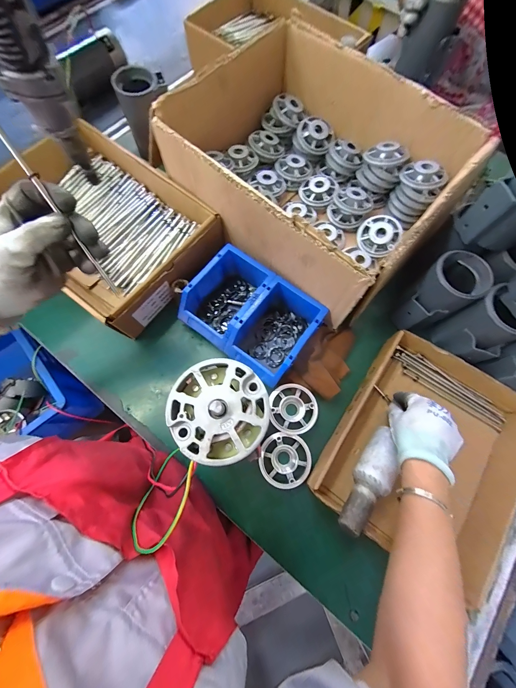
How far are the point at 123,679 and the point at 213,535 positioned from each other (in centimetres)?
16.7

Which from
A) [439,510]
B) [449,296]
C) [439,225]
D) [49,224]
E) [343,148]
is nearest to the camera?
[49,224]

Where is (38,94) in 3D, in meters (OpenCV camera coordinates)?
(-0.161, -0.184, 0.192)

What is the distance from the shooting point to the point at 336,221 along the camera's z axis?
53.4cm

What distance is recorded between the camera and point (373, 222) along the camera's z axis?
0.50 meters

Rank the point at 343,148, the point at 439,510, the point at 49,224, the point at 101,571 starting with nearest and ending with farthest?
the point at 101,571, the point at 49,224, the point at 439,510, the point at 343,148

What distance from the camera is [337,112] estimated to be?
59.4 cm

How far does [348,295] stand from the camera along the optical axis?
1.185 ft

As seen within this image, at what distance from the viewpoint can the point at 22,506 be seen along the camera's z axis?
205 mm

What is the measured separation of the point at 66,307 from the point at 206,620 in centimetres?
51.6

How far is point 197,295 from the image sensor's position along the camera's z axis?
1.520 feet

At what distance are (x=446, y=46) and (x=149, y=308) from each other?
0.77 meters

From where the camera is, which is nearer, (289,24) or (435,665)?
(435,665)

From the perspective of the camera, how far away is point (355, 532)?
0.33 metres

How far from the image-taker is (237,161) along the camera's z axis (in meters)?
0.53

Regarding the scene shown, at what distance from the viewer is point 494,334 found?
398 mm

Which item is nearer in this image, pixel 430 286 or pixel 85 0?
pixel 430 286

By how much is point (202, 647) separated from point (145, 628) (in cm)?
4.2

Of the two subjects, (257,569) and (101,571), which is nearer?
(101,571)

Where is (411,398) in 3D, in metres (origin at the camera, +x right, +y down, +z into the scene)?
(0.219, 0.078, 0.373)

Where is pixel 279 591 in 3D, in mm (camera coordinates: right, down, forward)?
(71, 795, 840)

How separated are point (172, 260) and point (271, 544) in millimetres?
471

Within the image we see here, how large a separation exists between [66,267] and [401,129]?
625 millimetres
